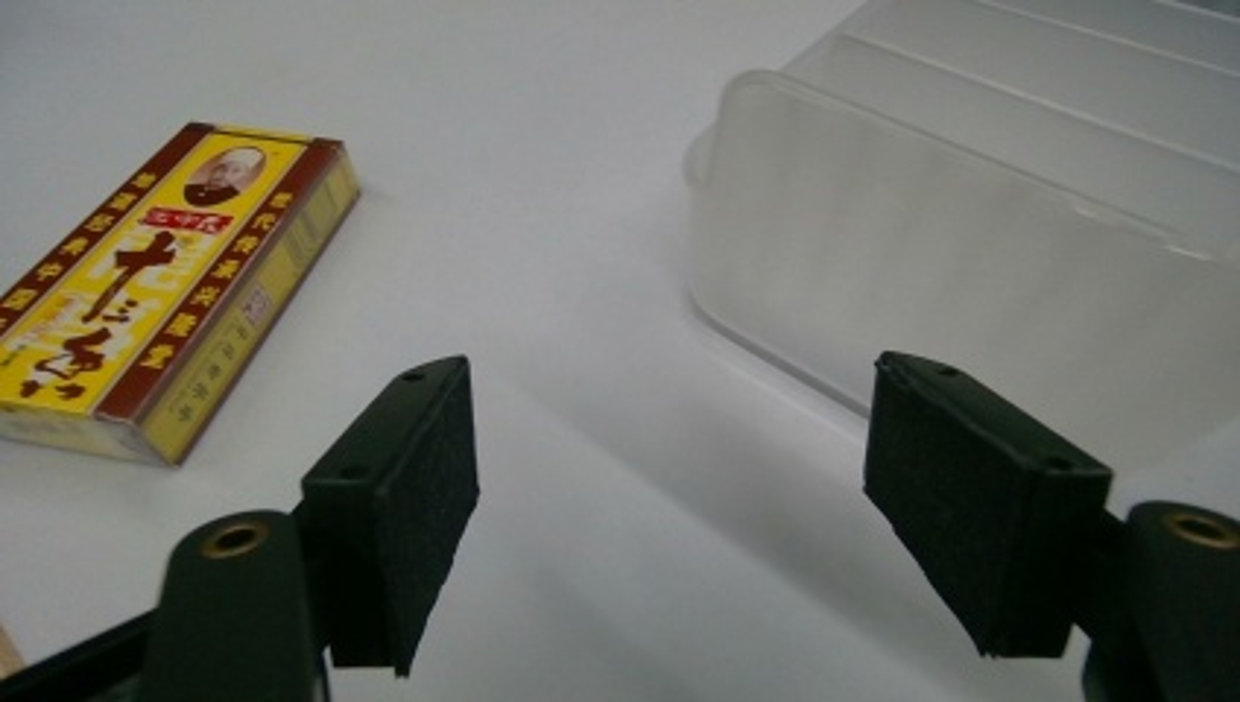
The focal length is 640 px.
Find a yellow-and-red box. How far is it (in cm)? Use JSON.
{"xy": [138, 314], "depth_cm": 17.1}
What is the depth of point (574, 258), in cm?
22.4
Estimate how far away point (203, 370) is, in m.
0.17
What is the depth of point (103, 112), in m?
0.27
